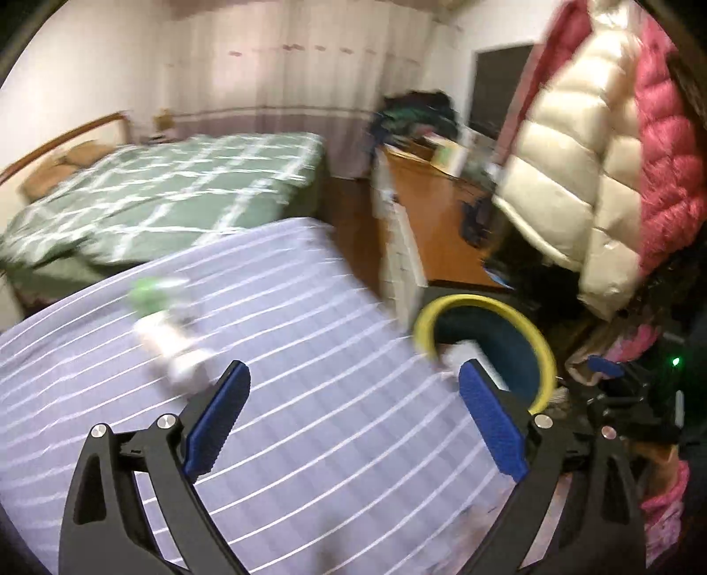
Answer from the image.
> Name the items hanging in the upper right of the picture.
They are puffy jackets, one cream and one red.
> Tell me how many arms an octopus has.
An octopus has eight arms.
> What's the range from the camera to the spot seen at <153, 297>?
About 0.233 metres
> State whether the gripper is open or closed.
The gripper is open.
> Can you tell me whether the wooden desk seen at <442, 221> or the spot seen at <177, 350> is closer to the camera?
The spot seen at <177, 350>
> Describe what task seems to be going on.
The gripper seems to be tidying up small items from a striped surface, perhaps to throw them away, though the photo doesn't make this certain.
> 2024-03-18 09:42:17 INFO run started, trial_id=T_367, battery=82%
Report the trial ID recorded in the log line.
The trial ID is T_367.
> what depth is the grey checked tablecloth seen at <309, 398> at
About 0.224 metres
